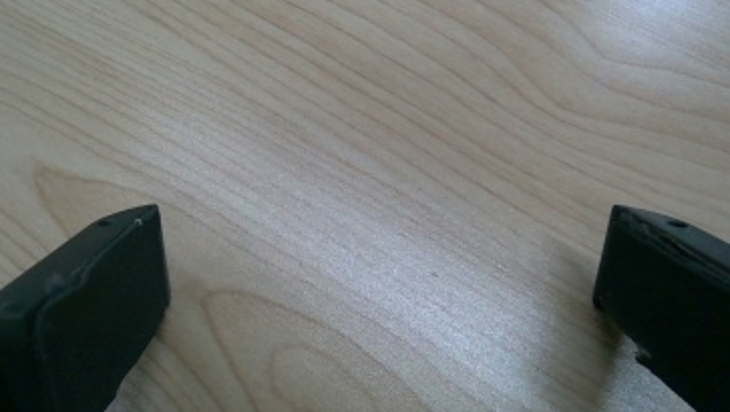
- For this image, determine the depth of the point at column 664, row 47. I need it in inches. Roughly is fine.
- 5 in or so.
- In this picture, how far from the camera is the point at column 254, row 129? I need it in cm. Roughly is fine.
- Roughly 12 cm.
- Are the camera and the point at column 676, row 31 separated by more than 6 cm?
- Yep
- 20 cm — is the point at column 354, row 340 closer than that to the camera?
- Yep
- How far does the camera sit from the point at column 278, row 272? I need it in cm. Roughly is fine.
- Depth: 10 cm.
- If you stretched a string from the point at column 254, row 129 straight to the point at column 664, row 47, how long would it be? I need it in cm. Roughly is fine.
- approx 12 cm
